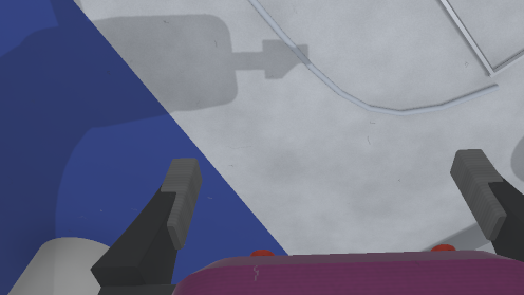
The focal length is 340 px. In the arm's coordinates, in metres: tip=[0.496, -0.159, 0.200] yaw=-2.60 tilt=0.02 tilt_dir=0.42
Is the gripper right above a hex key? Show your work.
Hex key: at (471, 41)
Spot straight below the gripper: (312, 40)
Error right in the image ≈ 0.095 m
Error up in the image ≈ -0.003 m
Image right, in the arm's axes = (cos(yaw), sin(yaw)) = (cos(-2.60), sin(-2.60)) = (-0.857, -0.516)
Image up, in the arm's axes = (-sin(yaw), cos(yaw)) = (0.516, -0.857)
Move = error right × image right + error up × image up = 0.095 × (-0.857, -0.516) + (-0.003) × (0.516, -0.857) = (-0.083, -0.046) m
Goal = tip + move = (0.496, -0.159) + (-0.083, -0.046) = (0.413, -0.205) m
Distance to move = √((-0.083)² + (-0.046)²) = 0.095 m
Lined up (within 0.02 m)? 0.095 ≥ 0.02, so no
